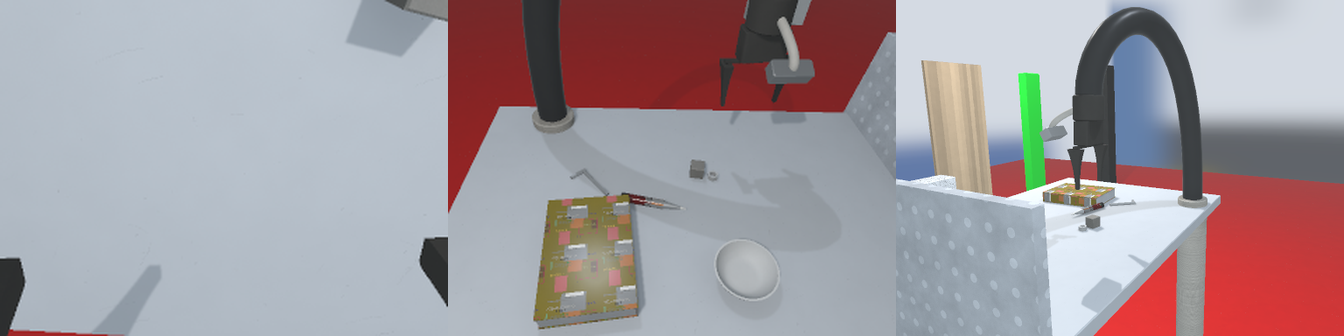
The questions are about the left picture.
[request] Can you tell how much farther the camera is from the surface at (204,334) than from the surface at (281,26) (cm)? Roughly is fine. Answer in JSON.
[reply] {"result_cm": 8}
[request] If you measured straight from the surface at (45,119) to the surface at (281,26) with a ruler, what would you get (cm)? Roughly is fine. Answer in JSON.
[reply] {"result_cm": 12}
[request] Give the depth of the surface at (442,110) relative to the camera. In cm, please. Roughly is fine. Answer in JSON.
[reply] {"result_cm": 26}
[request] Work out how far the surface at (45,119) is from the camera's viewpoint. In cm, please. Roughly is fine. Answer in JSON.
[reply] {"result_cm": 25}
[request] what is distance of the surface at (374,183) to the camera
In cm, please. Roughly is fine. Answer in JSON.
[reply] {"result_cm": 28}
[request] What's the length of the vector from the surface at (204,334) to the surface at (278,300) (cm)? Roughly is fine. Answer in JSON.
[reply] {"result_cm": 5}
[request] Give me the range from the camera to the surface at (278,300). In cm, please. Roughly is fine. Answer in JSON.
[reply] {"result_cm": 31}
